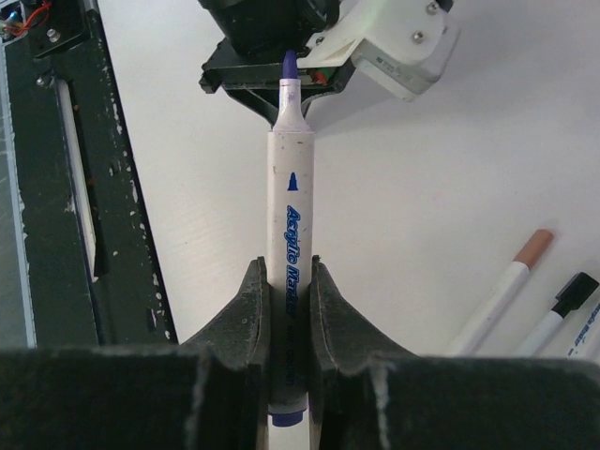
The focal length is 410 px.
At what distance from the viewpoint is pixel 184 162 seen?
0.37 meters

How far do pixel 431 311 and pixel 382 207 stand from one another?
0.09m

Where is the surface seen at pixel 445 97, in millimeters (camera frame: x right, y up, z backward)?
(122, 107, -339)

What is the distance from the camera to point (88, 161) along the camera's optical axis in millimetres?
396

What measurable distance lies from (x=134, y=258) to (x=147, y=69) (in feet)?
0.66

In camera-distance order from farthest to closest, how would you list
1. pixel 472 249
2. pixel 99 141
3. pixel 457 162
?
pixel 99 141 → pixel 457 162 → pixel 472 249

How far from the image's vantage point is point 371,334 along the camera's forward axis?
0.278 ft

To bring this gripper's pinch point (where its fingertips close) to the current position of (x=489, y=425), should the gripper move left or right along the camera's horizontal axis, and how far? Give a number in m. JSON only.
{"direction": "right", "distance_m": 0.017}

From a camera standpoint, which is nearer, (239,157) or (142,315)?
(142,315)

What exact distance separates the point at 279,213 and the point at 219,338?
0.04 metres

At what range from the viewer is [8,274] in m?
0.37

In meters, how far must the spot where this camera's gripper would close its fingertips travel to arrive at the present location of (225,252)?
0.20

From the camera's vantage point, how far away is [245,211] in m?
0.34

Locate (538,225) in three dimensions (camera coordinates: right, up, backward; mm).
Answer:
(173, 0, -293)

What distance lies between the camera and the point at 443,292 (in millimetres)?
293

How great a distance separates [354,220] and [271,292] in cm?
21.8

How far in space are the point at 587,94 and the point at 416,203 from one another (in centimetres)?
15.9

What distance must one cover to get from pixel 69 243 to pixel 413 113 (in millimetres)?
327

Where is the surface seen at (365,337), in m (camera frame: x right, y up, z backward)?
(0.013, -0.023, -0.083)

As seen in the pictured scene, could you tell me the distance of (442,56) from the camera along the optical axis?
0.19 m

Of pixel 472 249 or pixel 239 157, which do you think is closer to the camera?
pixel 472 249

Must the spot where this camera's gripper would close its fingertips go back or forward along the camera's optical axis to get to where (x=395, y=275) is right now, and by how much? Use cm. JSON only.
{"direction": "forward", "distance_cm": 15.4}

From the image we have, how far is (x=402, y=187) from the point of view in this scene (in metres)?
0.32

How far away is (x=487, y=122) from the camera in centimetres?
32.5

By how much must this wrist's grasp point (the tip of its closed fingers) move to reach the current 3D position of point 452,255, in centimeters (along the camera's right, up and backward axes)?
(11.6, -0.6, -15.0)

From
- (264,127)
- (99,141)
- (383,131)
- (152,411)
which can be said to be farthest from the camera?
(99,141)
